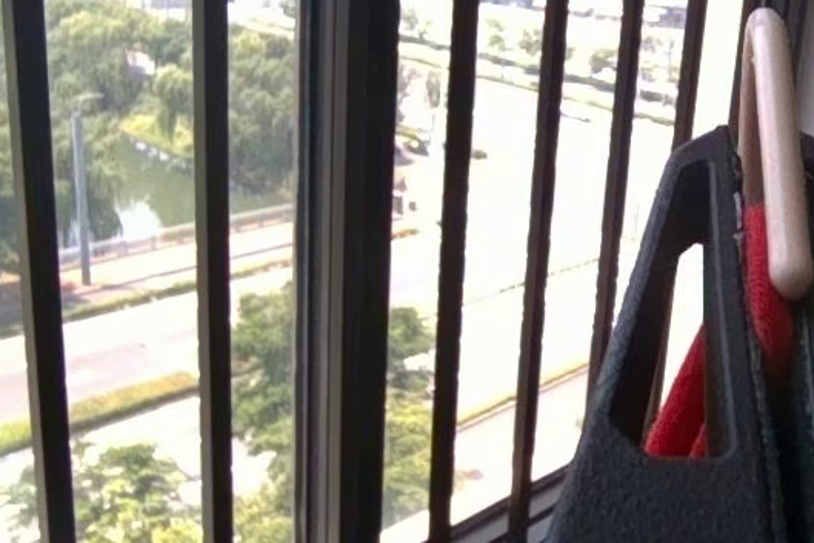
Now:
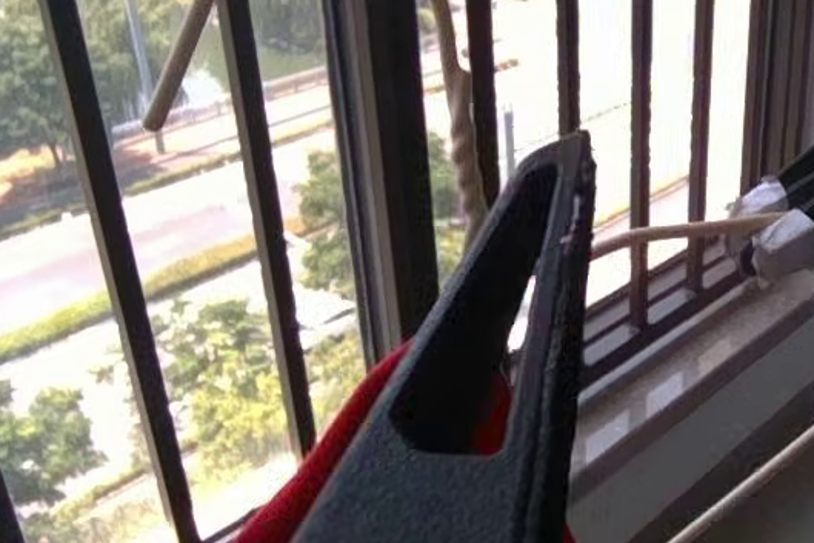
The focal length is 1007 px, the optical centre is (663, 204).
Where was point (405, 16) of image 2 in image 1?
[383, 164]
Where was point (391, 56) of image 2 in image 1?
[363, 210]
